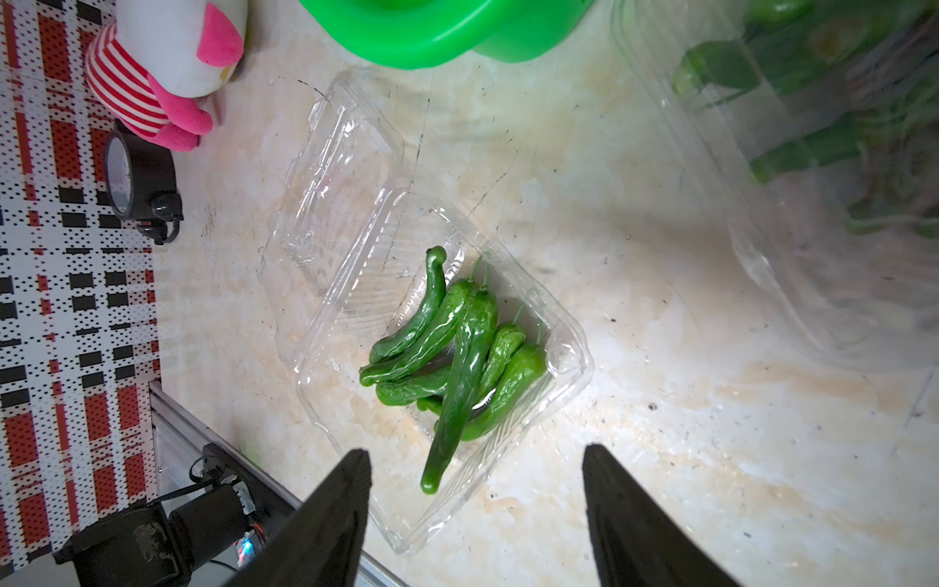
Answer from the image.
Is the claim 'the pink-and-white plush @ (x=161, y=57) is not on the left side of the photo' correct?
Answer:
no
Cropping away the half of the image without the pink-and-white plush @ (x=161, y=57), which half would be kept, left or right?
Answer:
left
